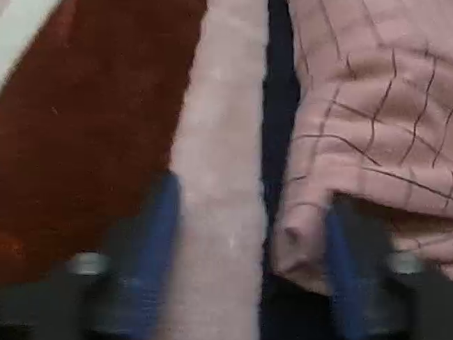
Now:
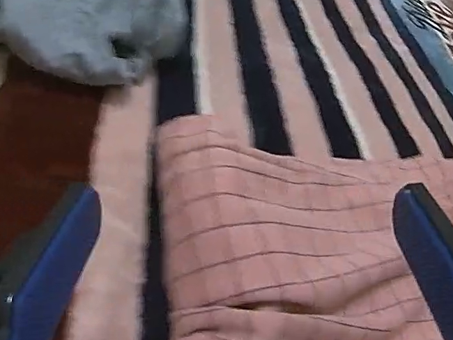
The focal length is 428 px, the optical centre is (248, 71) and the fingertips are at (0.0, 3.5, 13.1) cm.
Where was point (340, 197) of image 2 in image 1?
out of view
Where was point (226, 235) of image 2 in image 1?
out of view
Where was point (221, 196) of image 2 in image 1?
out of view
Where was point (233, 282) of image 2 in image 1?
[371, 34]
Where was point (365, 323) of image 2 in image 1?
out of view
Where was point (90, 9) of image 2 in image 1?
out of view
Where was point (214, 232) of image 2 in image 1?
out of view
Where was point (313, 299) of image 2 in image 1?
out of view
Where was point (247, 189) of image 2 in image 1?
out of view
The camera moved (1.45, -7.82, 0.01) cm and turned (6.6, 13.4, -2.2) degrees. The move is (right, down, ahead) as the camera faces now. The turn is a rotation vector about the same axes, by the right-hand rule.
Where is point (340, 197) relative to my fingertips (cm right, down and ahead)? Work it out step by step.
In image 1: out of view, so can't triangulate
Depth ~ 22.3 cm
Right of the camera ~ 5.0 cm
Down from the camera ~ 6.9 cm
From the fingertips = (right, down, depth) - fingertips = (5.0, 6.9, 22.3) - (0.0, 3.5, 13.1) = (5.0, 3.4, 9.2) cm
Between the fingers? no
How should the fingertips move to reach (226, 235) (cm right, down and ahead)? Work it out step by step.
In image 1: out of view, so can't triangulate
Depth ~ 17.5 cm
Right of the camera ~ -1.0 cm
Down from the camera ~ 7.1 cm
From the fingertips = (right, down, depth) - fingertips = (-1.0, 7.1, 17.5) - (0.0, 3.5, 13.1) = (-1.0, 3.6, 4.4) cm
Between the fingers? no
